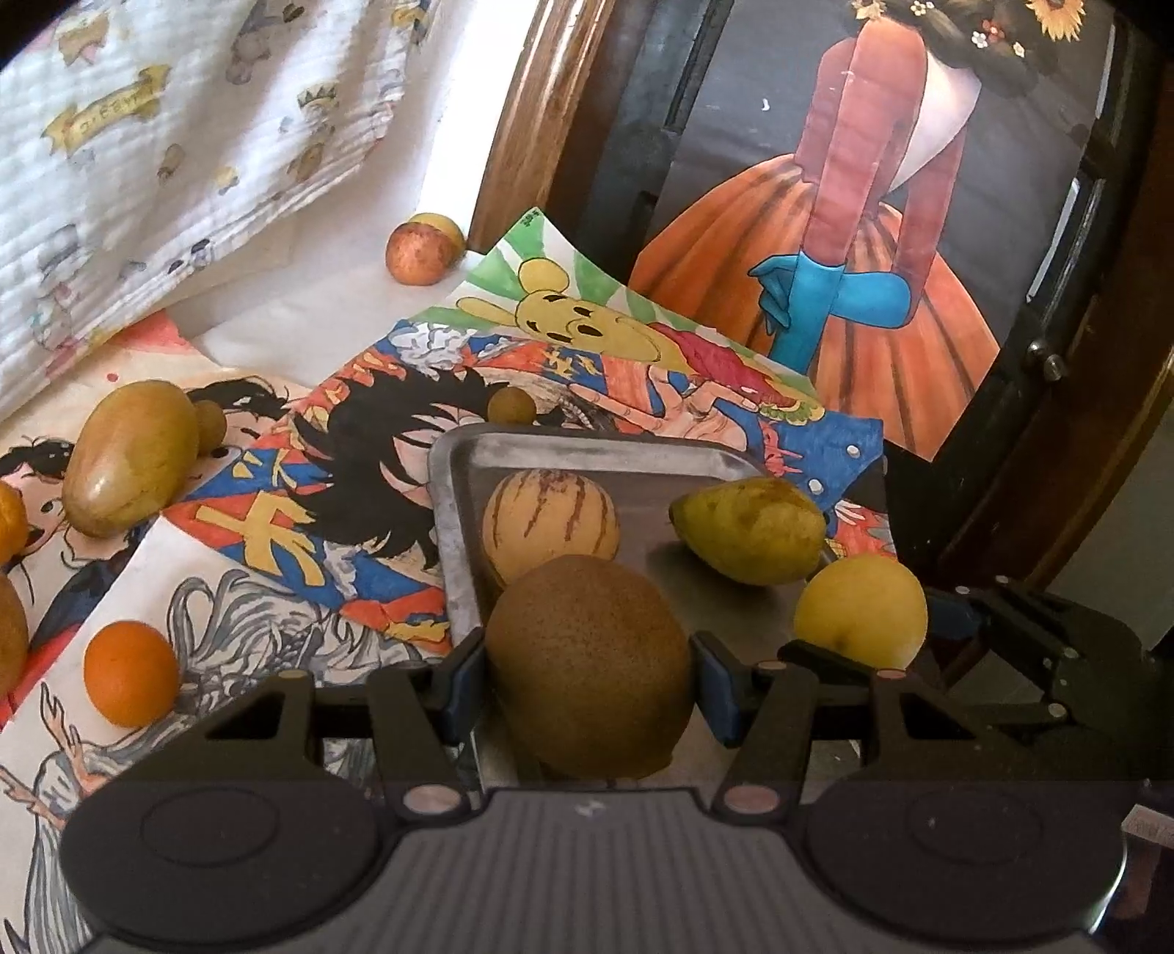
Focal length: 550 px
the apple depth (from camera) (centimeters): 43.5
larger camera distance the yellow fruit at (860, 610) or the yellow-green pear-like fruit at (748, 528): yellow-green pear-like fruit
the round brown fruit at (587, 664)-the metal tray closer to camera: round brown fruit
the yellow-green pear-like fruit at (748, 528) est. width (centimeters): 6.6
